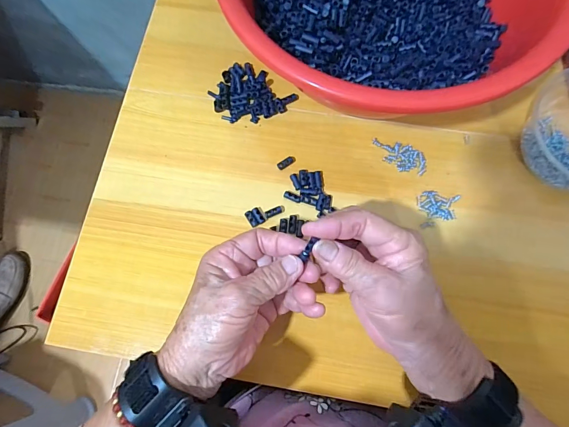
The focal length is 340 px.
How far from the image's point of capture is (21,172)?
95.8cm

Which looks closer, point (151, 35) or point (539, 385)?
point (539, 385)

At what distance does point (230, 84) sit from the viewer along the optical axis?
0.404 meters

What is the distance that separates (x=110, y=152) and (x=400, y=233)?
33.4 centimetres

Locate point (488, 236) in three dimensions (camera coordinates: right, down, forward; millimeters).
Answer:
(216, 25, 354)

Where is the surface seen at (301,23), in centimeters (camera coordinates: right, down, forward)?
(1.7, -19.3, 34.0)

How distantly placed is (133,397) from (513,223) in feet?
1.268

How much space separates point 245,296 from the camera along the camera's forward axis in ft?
0.784

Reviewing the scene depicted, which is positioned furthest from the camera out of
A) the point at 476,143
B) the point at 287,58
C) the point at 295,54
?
the point at 476,143

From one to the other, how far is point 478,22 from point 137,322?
1.609 feet

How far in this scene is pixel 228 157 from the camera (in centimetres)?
38.7

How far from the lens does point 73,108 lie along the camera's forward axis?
3.192 feet

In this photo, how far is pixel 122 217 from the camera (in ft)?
1.207

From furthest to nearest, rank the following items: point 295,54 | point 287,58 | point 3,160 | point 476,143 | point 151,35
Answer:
1. point 3,160
2. point 151,35
3. point 476,143
4. point 295,54
5. point 287,58

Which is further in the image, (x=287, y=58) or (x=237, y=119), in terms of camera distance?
(x=237, y=119)

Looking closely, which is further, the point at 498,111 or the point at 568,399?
the point at 498,111

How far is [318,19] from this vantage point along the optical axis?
339 mm

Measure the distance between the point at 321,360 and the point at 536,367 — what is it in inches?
8.27

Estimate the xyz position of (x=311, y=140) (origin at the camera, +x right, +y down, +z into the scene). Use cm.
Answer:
(3.1, -8.5, 38.8)

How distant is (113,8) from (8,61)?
0.501 meters

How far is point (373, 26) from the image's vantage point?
14.60 inches

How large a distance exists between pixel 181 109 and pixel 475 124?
0.346 meters

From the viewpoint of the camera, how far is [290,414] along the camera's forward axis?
0.981 ft
